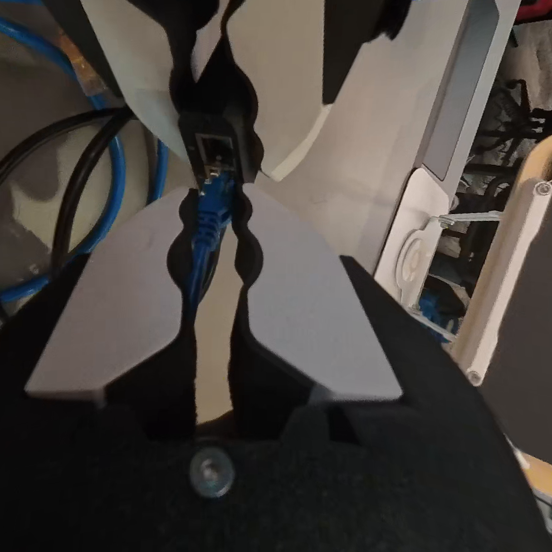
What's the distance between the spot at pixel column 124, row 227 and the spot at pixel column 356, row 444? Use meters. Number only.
0.074
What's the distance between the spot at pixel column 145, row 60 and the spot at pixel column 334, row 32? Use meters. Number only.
0.058
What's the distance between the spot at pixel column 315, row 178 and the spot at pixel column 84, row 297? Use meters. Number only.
0.292
